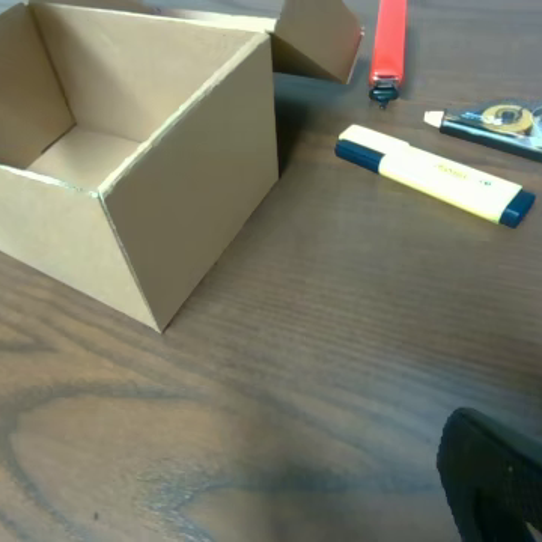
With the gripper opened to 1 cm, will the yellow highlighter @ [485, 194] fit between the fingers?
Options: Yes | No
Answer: No
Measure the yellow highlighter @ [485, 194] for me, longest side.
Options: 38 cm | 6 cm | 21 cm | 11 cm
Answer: 11 cm
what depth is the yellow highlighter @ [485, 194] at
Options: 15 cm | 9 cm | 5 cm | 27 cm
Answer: 27 cm
